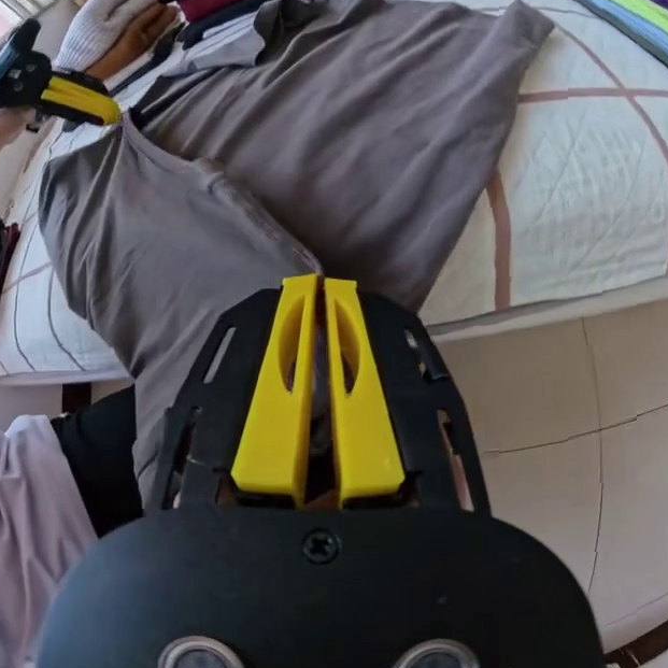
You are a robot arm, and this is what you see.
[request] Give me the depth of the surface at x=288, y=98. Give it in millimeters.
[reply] 236 mm
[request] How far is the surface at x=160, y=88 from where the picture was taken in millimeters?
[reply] 322 mm
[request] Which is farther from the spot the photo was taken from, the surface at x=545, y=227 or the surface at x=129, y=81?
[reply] The surface at x=129, y=81
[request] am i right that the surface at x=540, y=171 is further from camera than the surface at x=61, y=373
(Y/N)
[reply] N
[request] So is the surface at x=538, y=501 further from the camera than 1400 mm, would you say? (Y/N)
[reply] N
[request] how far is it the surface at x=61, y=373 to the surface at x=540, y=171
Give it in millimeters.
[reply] 710 mm
